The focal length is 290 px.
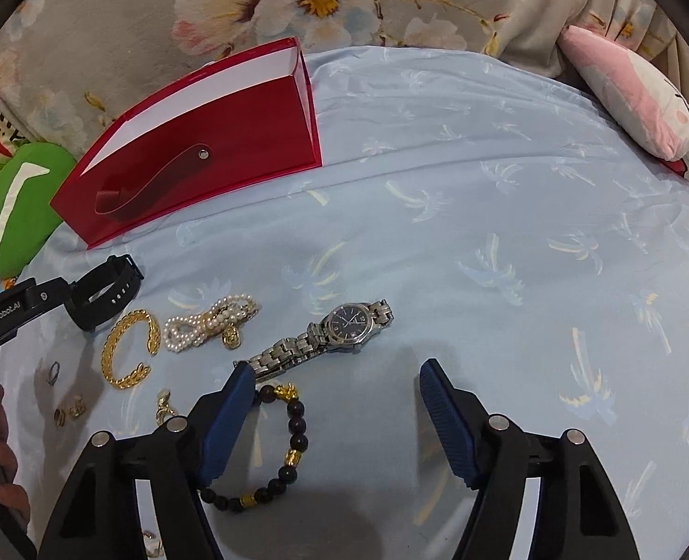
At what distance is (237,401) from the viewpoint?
0.297 feet

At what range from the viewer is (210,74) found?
326 millimetres

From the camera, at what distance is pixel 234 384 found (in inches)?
3.66

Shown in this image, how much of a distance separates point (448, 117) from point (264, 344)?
1.040 ft

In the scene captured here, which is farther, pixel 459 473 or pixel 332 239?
pixel 332 239

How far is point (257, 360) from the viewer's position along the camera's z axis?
137mm

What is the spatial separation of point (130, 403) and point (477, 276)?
8.95 inches

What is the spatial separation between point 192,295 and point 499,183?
0.811ft

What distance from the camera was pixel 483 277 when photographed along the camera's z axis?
5.97 inches

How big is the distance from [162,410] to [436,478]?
146 mm

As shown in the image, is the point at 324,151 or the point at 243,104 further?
the point at 324,151

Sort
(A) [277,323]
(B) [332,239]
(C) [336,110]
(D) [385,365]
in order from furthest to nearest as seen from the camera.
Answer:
(C) [336,110] > (B) [332,239] > (A) [277,323] > (D) [385,365]

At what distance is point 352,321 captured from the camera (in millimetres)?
142

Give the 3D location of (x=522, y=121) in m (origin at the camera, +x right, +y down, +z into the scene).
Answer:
(0.230, -0.208, 0.278)

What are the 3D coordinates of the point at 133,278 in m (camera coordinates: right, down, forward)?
(-0.168, -0.003, 0.186)

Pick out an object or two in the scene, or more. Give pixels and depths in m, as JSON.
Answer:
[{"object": "silver metal-link wristwatch", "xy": [331, 331], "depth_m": 0.140}, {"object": "light blue palm-print bedsheet", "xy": [498, 204], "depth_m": 0.187}]

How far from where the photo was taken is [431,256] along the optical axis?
166 millimetres

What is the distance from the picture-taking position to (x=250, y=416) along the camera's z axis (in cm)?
12.4
